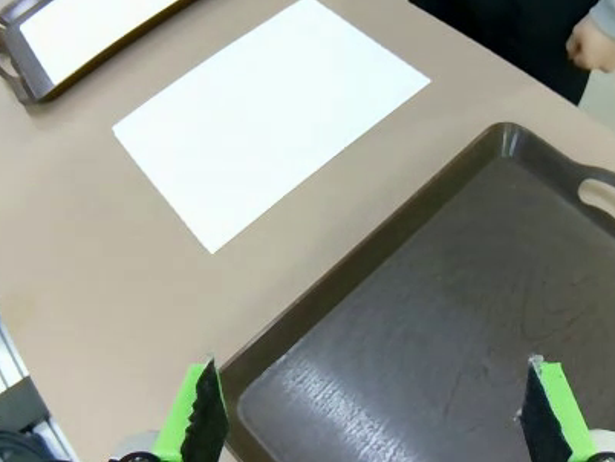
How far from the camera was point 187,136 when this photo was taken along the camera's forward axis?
589mm

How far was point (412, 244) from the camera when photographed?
484mm

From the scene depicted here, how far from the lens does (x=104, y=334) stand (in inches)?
19.60

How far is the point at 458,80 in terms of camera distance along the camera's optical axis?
57.0 cm

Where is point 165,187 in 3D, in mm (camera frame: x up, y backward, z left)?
(44, -563, 148)

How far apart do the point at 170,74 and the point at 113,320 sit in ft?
1.000

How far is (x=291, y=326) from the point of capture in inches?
17.84

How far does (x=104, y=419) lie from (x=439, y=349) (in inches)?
11.87

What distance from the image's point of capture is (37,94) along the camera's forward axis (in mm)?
663

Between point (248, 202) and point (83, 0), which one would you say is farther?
point (83, 0)

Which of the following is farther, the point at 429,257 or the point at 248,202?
the point at 248,202

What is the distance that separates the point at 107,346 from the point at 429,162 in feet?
1.164

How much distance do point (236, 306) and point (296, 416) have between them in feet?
0.374

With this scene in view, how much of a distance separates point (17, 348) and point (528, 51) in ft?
2.577

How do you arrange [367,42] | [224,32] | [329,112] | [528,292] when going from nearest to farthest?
[528,292]
[329,112]
[367,42]
[224,32]

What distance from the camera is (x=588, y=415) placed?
0.390m

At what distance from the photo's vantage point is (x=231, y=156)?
0.568 metres

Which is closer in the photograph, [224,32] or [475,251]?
[475,251]

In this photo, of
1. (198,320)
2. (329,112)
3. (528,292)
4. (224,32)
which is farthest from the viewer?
(224,32)

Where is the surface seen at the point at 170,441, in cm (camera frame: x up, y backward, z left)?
(-4.4, -10.9, 2.9)

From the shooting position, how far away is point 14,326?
0.517 metres

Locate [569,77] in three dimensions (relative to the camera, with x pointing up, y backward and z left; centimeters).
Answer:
(24.5, -79.0, -41.5)

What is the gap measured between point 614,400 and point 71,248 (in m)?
0.534
